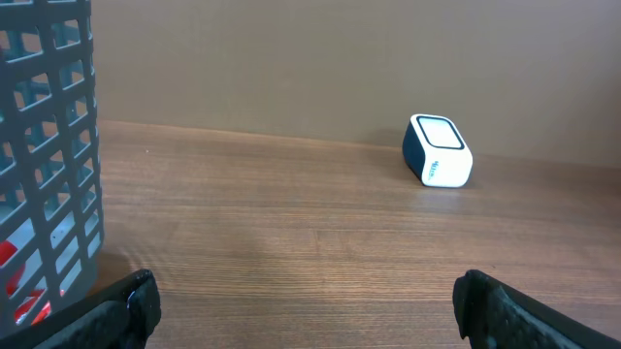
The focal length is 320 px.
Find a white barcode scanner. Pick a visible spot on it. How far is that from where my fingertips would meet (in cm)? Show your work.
Where the fingertips would meet: at (308, 286), depth ≈ 9.5 cm
White barcode scanner: at (437, 151), depth ≈ 51.2 cm
Ahead = object depth - fingertip depth = 51.2 - 9.5 = 41.7 cm
Right of the fingertips ≈ 20.5 cm
Down from the fingertips ≈ -7.2 cm
Distance = √(ahead² + right² + down²) = √(41.7² + 20.5² + (-7.2)²) = 47.0 cm
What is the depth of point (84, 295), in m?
0.258
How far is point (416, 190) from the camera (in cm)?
51.4
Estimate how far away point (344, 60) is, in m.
0.565
